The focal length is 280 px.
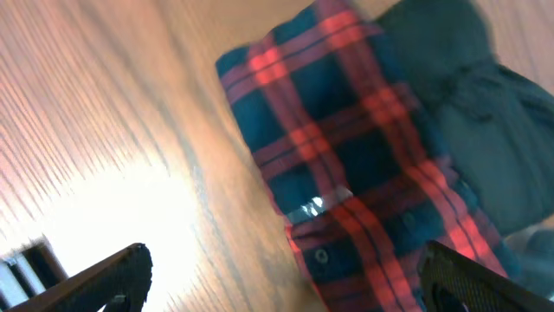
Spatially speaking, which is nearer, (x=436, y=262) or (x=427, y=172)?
(x=436, y=262)

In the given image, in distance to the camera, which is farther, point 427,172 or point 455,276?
point 427,172

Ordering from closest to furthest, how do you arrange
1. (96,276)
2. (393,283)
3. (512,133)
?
(96,276)
(393,283)
(512,133)

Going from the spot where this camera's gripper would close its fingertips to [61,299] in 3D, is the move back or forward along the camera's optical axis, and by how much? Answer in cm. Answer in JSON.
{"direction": "back", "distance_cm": 3.6}

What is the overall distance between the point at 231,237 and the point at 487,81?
0.34 metres

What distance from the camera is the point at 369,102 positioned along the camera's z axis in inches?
10.45

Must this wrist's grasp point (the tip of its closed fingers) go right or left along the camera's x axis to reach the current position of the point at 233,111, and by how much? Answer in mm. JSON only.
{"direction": "left", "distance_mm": 43}

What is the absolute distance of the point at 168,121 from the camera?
0.909 ft

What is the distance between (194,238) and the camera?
280mm

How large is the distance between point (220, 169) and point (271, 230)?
0.08 m

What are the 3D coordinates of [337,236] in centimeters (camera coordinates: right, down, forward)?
(5.1, 6.9, 24.4)

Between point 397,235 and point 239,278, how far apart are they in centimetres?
16.2

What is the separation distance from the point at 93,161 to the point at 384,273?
28.0 centimetres

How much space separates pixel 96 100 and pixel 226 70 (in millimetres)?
125

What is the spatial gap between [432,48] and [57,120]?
38.6cm

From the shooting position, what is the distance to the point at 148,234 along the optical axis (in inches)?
10.65

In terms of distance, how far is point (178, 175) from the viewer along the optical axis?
27.8cm

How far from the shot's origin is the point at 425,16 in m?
0.32

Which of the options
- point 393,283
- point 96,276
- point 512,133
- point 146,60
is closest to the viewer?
point 96,276

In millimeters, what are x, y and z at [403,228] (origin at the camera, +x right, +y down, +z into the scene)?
(108, 62, 241)

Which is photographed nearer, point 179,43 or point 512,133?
point 179,43

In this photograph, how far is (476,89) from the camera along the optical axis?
0.32 metres

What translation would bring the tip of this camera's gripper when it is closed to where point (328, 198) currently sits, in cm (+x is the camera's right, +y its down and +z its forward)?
(4.6, 0.4, 16.1)

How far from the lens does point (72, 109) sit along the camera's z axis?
257 millimetres

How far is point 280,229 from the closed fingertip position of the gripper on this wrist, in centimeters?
21.1

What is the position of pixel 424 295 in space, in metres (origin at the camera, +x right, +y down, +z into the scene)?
(0.044, 0.042, 0.085)

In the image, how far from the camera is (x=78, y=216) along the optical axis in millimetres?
257
